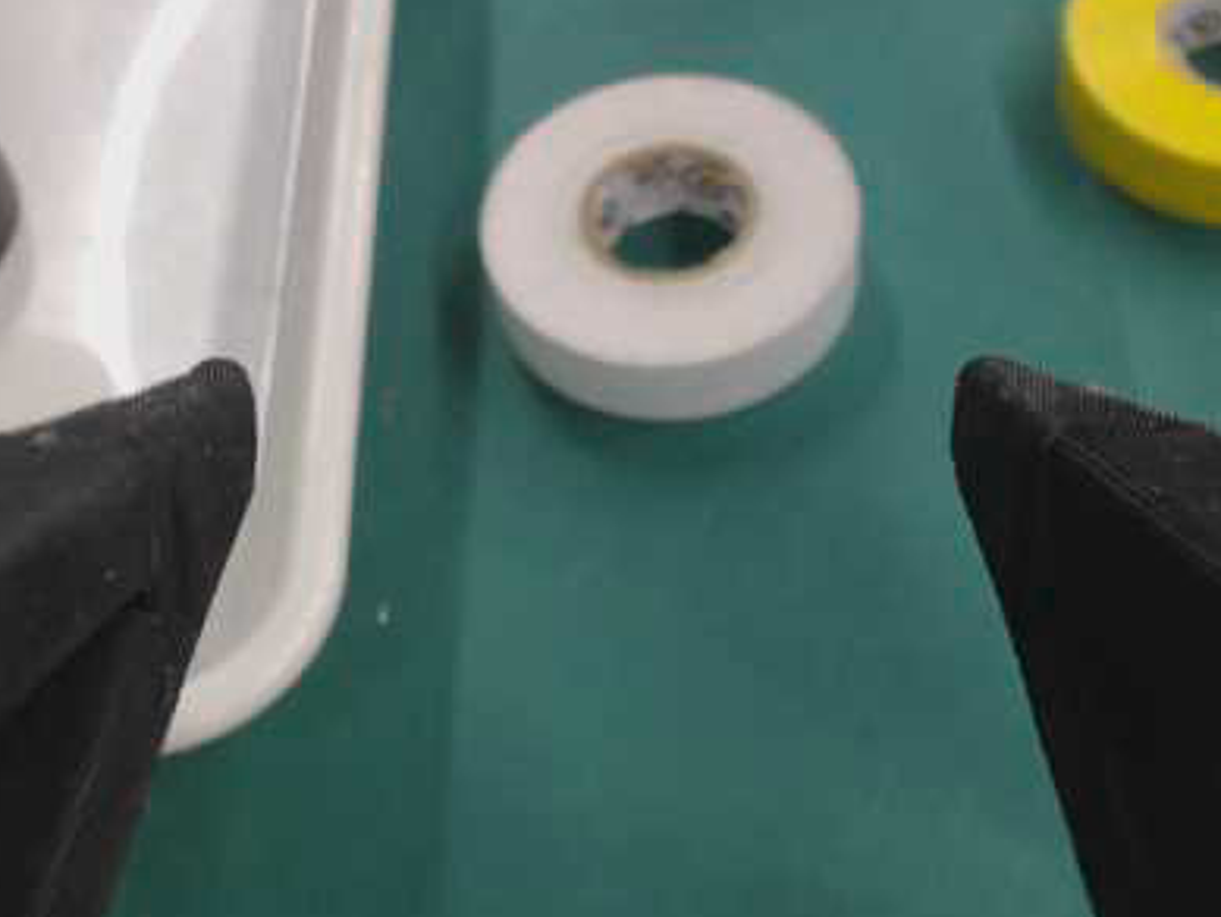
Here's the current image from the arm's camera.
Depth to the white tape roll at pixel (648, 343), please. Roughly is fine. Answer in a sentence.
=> Seen from the camera, the white tape roll at pixel (648, 343) lies at a depth of 38 centimeters.
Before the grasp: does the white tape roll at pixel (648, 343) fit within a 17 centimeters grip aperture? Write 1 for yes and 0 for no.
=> 1
